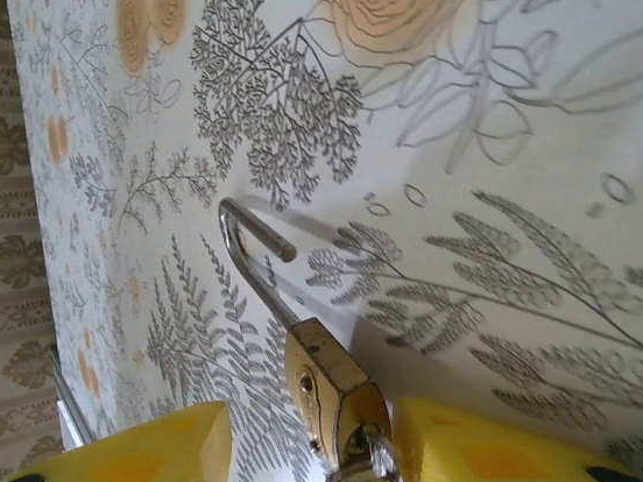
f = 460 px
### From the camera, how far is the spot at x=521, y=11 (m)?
~0.069 m.

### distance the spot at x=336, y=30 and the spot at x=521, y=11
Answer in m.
~0.042 m.

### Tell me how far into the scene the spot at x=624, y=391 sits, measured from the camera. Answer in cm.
~6.5 cm.

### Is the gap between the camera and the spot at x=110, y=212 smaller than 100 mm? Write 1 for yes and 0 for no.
0

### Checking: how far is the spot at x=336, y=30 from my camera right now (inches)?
~3.9 in.

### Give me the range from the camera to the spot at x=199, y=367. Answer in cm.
~18.8 cm.

